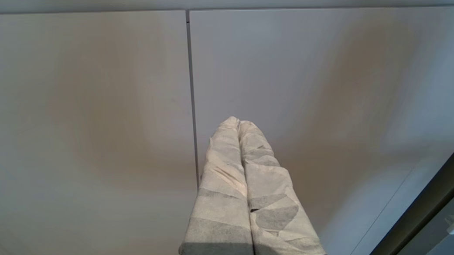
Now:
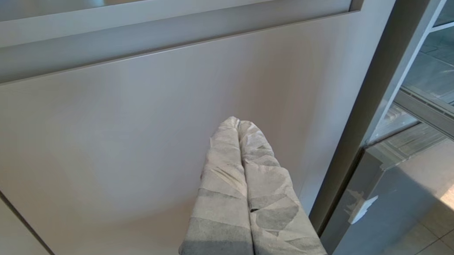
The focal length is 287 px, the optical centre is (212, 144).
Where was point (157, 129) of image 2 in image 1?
[307, 78]
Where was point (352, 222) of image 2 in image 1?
[452, 232]
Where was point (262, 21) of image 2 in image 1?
[425, 3]
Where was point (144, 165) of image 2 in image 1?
[285, 106]
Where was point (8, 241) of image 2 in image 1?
[179, 134]
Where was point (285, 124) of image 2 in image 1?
[412, 106]
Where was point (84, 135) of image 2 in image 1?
[258, 67]
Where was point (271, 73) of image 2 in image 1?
[416, 53]
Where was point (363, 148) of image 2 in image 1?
out of view
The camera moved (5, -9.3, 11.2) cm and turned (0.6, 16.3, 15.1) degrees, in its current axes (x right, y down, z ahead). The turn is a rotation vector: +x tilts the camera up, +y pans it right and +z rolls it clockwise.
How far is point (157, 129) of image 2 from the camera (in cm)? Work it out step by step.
In image 1: (307, 78)
Lens distortion: small
With the camera's turn undone = (307, 78) rotated by (-0.6, -16.3, -15.1) degrees = (204, 73)
Shift in y = 73 − 129 = -56 px
Pixels from centre = 73 − 144 = -71 px
Depth = (focal length × move down − pixels from centre × move ahead) / shift = (287 × (-9.3) − (-71) × 11.2) / (-56) = (-2669.1 − (-795.2)) / (-56) = -1873.9 / (-56) = 33.5 cm
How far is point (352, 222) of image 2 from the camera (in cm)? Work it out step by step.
In image 1: (452, 232)
Lens distortion: small
With the camera's turn undone = (452, 232) rotated by (-0.6, -16.3, -15.1) degrees = (350, 175)
Shift in y = 175 − 222 = -47 px
Pixels from centre = 175 − 144 = 31 px
Depth = (focal length × move down − pixels from centre × move ahead) / shift = (287 × (-9.3) − 31 × 11.2) / (-47) = (-2669.1 − 347.2) / (-47) = -3016.3 / (-47) = 64.2 cm
